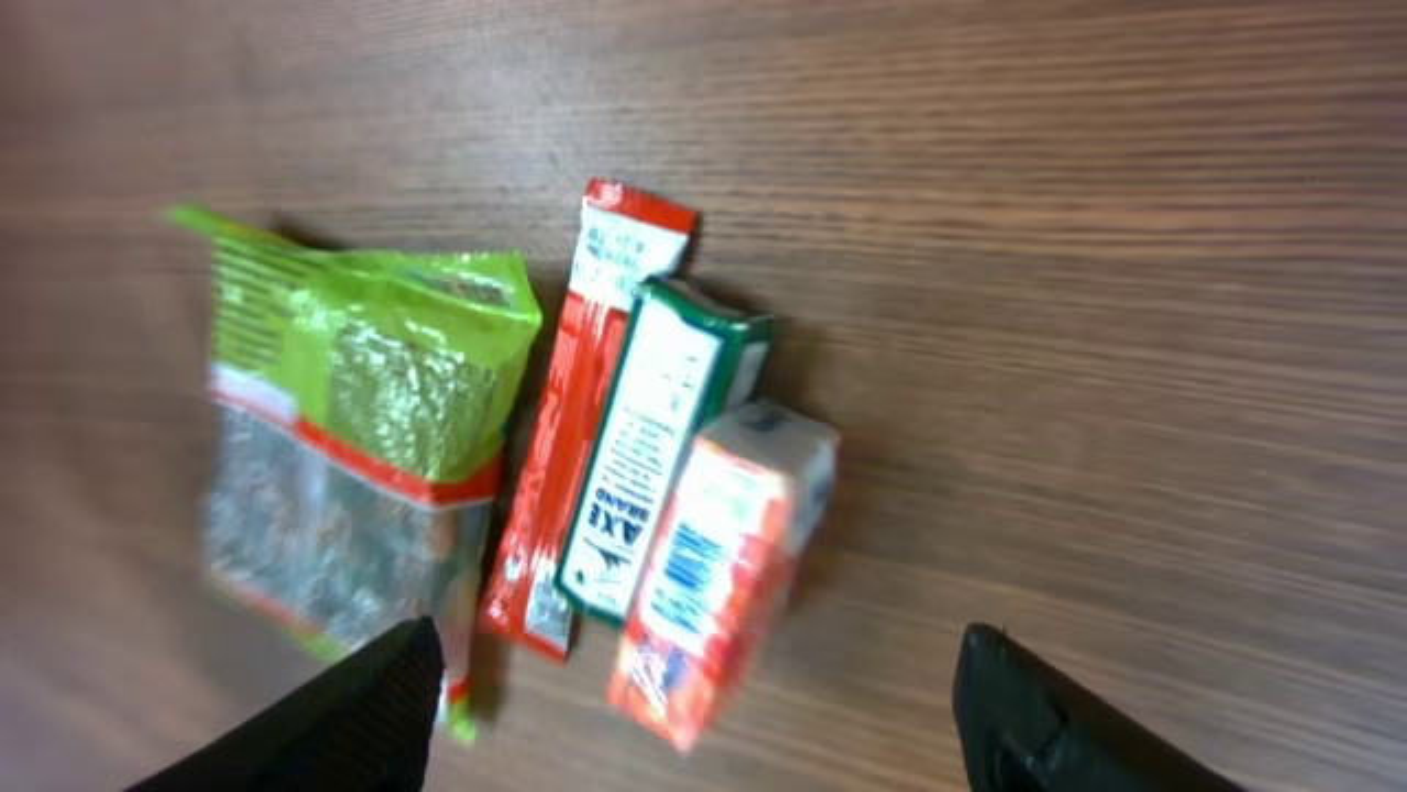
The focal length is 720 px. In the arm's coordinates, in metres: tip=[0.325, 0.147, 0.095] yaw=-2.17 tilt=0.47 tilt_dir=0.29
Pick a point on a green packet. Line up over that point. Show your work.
Green packet: at (695, 342)
Spot straight below the gripper: (808, 517)
Gap right in the picture ≈ -0.033 m
Gap up in the picture ≈ 0.037 m
Picture right, in the arm's axes = (cos(yaw), sin(yaw)) = (cos(-2.17), sin(-2.17)) = (-0.564, -0.826)
Picture up, in the arm's axes = (-sin(yaw), cos(yaw)) = (0.826, -0.564)
Move = gap right × picture right + gap up × picture up = -0.033 × (-0.564, -0.826) + 0.037 × (0.826, -0.564) = (0.049, 0.006) m
Goal = tip + move = (0.325, 0.147) + (0.049, 0.006) = (0.374, 0.153) m
Length of the move = √(0.049² + 0.006²) = 0.049 m
Lined up already (within 0.02 m)? 0.049 ≥ 0.02, so no
